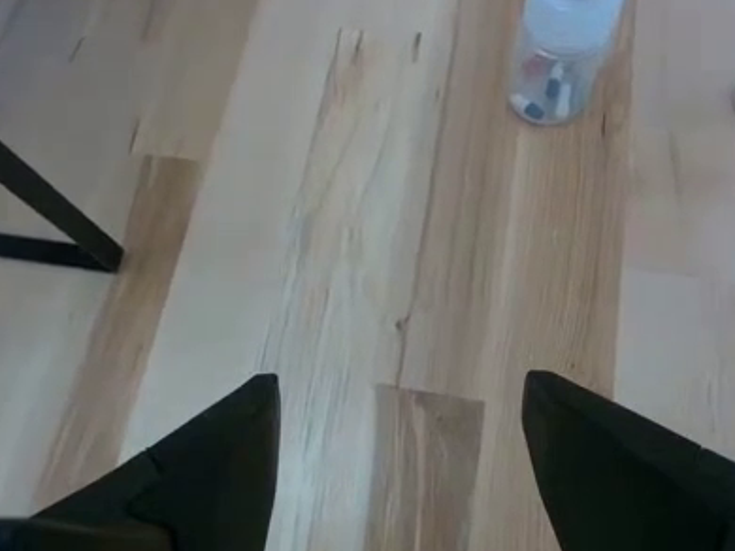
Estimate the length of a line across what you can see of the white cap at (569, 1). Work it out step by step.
Actual span ≈ 3.2 cm
Edge pixels: (526, 1), (622, 1)
Span in the image = 622 - 526 = 96 px
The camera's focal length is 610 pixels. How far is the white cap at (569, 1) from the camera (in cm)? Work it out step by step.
Distance = focal length · actual span / span in the image = 610 · 3.2 / 96 = 20.3 cm
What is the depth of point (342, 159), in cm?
26.6
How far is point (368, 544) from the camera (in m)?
0.21
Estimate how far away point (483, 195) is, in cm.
25.2
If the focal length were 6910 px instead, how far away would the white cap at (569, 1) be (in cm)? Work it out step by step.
Distance = focal length · actual span / span in the image = 6910 · 3.2 / 96 = 230.3 cm
